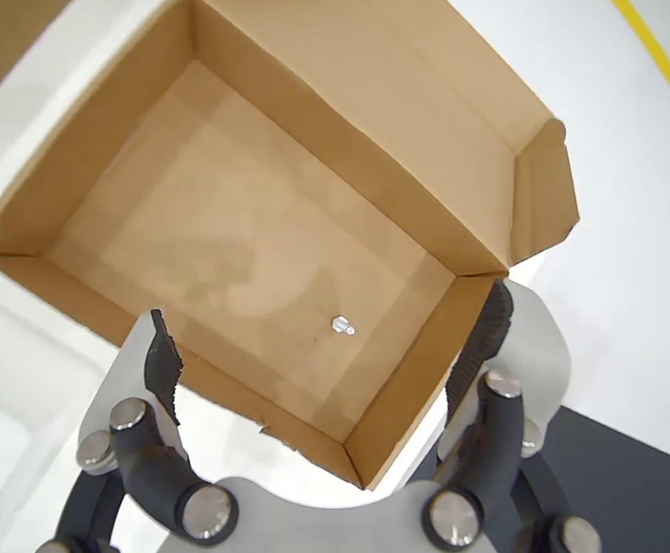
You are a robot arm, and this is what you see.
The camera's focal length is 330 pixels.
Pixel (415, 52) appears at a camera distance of 0.355 metres.
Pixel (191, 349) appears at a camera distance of 0.271 metres.
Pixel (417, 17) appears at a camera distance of 0.354 metres.
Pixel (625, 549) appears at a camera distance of 0.519 metres.
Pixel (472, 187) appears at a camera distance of 0.290 metres.
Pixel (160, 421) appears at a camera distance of 0.077 metres.
